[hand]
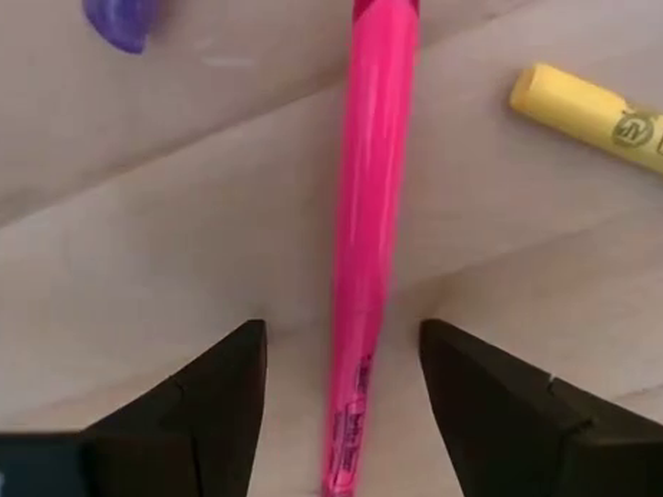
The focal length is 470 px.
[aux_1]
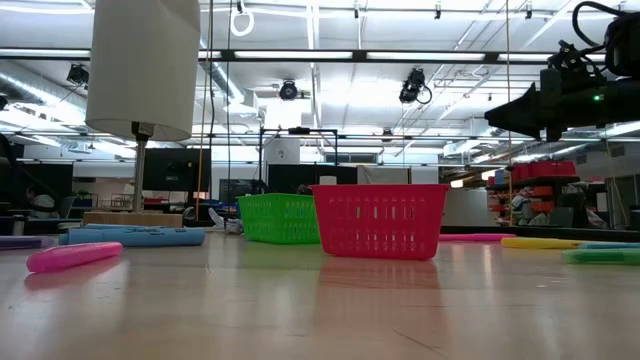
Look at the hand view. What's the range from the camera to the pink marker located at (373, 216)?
approx. 85 mm
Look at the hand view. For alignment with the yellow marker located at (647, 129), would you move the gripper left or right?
right
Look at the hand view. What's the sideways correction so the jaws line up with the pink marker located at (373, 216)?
right by 2 mm
